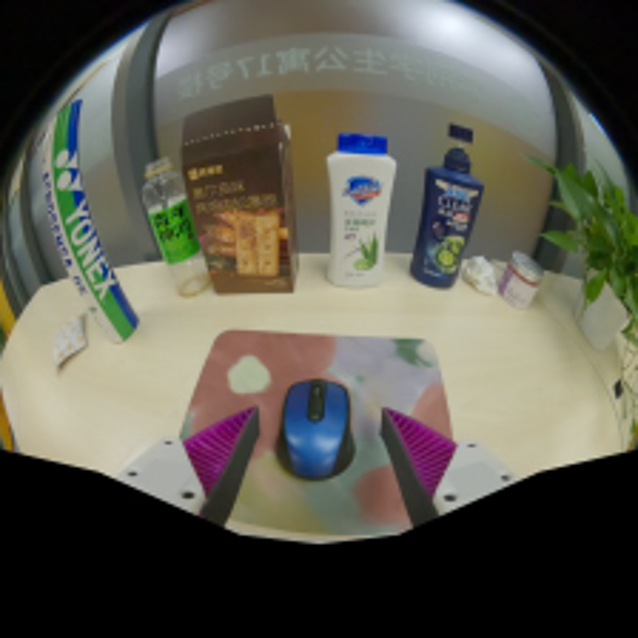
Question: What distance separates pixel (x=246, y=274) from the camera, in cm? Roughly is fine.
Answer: Somewhere near 32 centimeters.

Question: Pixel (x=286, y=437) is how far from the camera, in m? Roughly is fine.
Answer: I'd estimate 0.17 meters.

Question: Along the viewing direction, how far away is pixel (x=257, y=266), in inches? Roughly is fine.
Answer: Estimated at 12 inches.

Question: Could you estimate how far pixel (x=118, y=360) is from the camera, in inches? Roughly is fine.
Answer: About 10 inches.

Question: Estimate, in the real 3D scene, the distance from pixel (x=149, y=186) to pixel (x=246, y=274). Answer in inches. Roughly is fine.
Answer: That's roughly 7 inches.

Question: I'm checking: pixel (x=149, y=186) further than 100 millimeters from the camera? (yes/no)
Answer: yes

